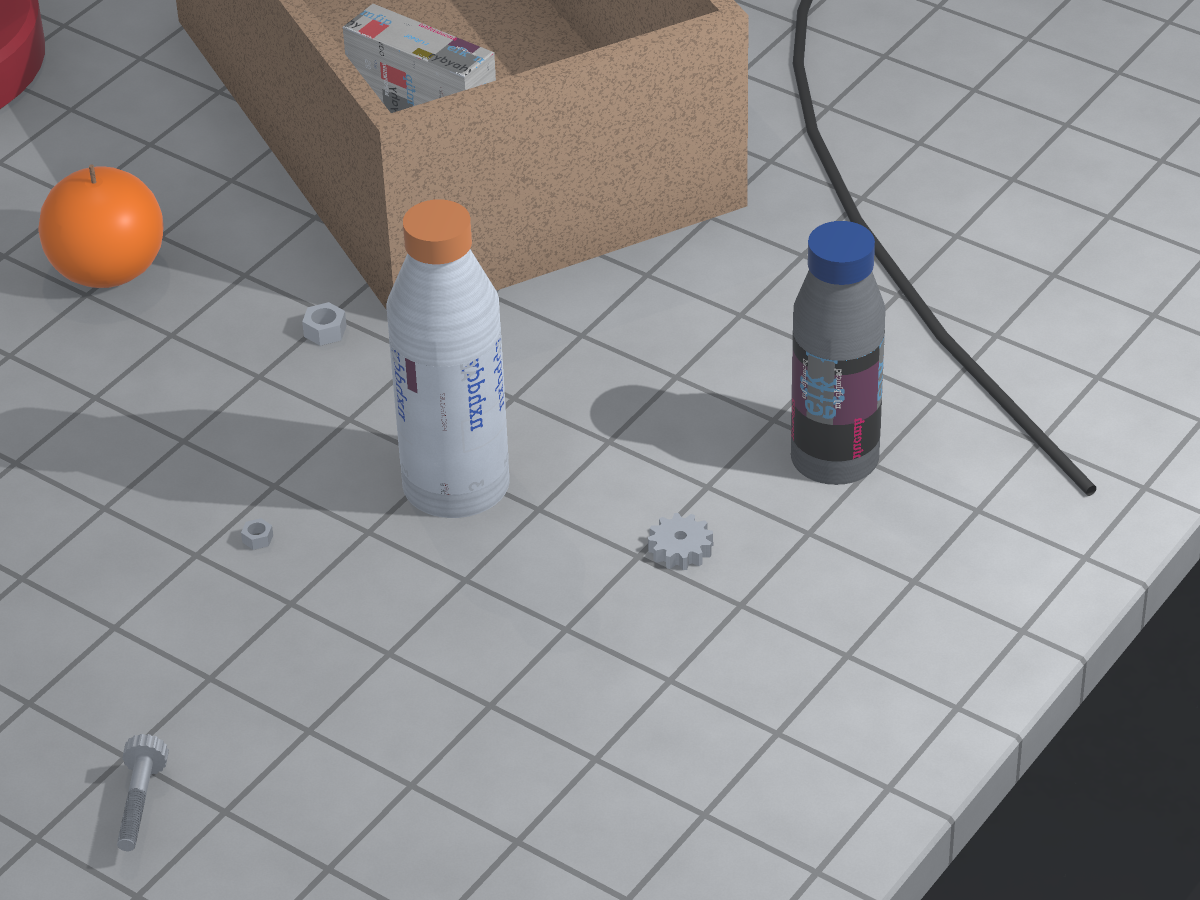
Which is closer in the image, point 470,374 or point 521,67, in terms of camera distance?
point 470,374

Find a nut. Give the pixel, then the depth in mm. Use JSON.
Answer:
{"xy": [324, 323], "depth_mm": 1664}

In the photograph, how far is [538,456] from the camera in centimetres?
158.7

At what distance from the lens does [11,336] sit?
1663mm

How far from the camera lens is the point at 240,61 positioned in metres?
1.771

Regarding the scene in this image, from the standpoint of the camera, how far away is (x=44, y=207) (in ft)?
5.466

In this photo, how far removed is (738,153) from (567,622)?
0.314 metres

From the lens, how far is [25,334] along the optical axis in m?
1.664

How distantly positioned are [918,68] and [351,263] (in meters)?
0.341

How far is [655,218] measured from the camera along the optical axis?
5.579 ft

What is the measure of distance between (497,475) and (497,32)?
14.91 inches

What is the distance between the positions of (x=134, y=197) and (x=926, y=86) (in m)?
0.439

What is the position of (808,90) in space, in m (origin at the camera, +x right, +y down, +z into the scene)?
(0.113, -0.194, 1.791)

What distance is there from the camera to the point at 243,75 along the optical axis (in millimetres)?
1774

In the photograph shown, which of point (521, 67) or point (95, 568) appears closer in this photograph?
point (95, 568)

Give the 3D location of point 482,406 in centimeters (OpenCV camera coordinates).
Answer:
(-5.4, -2.0, 151.7)

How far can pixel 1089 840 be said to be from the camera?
8.213 feet

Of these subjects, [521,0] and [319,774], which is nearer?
[319,774]
